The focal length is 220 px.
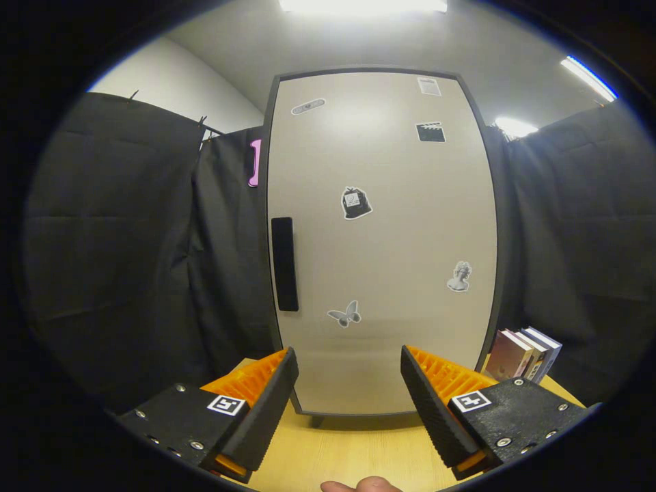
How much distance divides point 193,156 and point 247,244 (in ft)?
2.189

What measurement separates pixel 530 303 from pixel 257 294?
3.980 ft

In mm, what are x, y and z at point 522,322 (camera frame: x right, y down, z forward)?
(877, 395, 675)

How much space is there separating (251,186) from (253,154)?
0.711 ft

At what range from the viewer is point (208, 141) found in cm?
104.4

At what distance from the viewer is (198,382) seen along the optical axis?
681mm

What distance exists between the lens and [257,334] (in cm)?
84.2

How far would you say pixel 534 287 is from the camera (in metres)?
0.659

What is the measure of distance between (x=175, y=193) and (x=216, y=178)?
0.232 meters

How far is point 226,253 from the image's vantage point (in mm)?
908

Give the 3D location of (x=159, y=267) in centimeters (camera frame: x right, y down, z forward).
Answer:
(-69.4, 8.9, 72.2)

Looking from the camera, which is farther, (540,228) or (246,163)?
(246,163)

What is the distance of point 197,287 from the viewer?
853 millimetres

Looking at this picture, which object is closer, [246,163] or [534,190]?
[534,190]

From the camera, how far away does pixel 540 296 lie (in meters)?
0.613

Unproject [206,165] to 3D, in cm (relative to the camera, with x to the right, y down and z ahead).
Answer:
(-65.6, -49.0, 99.9)

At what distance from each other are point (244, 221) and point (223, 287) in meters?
0.340

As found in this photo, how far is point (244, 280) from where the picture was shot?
0.889 metres

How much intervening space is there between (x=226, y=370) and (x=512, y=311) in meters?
1.374

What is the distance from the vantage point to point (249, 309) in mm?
862
